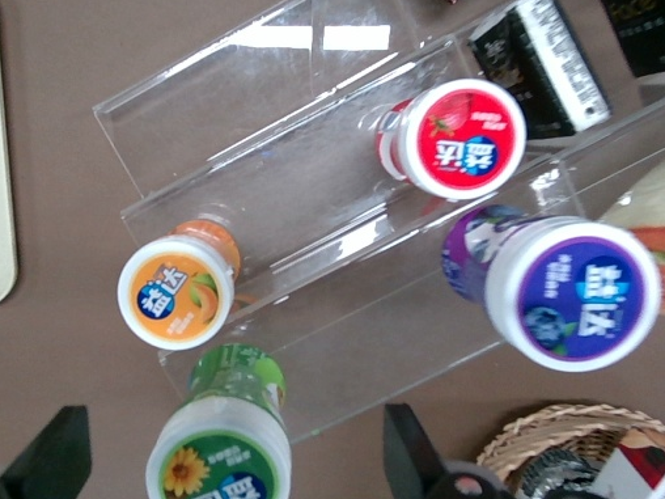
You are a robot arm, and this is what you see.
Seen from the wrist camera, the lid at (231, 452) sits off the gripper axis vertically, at 31 millimetres down.
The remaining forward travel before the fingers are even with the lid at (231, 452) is 28 millimetres.
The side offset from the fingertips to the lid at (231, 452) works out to 6 millimetres to the left.
